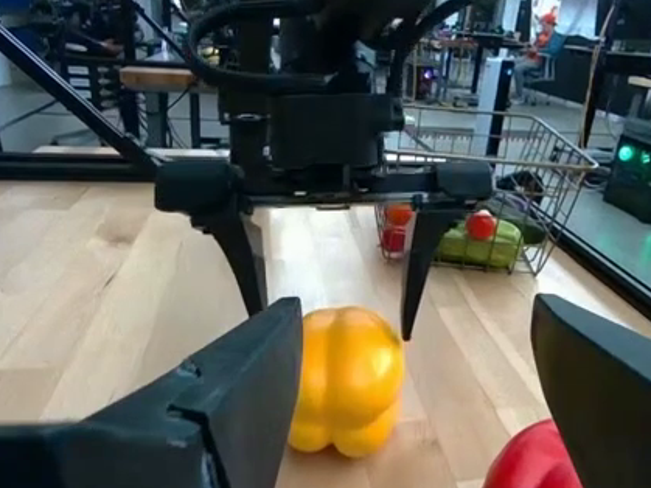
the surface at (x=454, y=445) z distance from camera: 29.8 centimetres
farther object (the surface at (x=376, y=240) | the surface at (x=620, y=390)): the surface at (x=376, y=240)
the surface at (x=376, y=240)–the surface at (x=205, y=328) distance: 24.4 centimetres
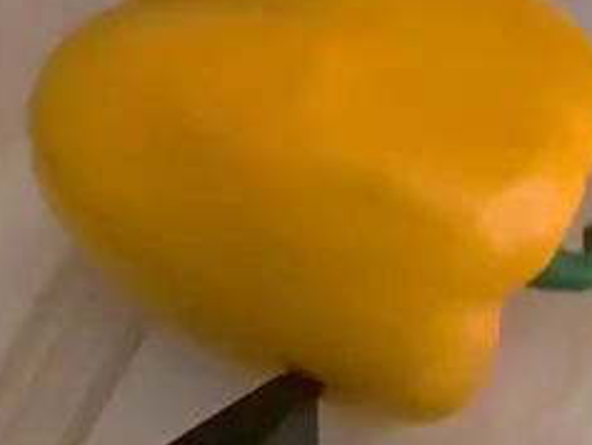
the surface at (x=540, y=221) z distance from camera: 9.7 centimetres
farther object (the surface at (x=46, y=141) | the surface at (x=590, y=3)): the surface at (x=590, y=3)
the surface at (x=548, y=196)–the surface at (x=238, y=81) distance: 4.0 centimetres
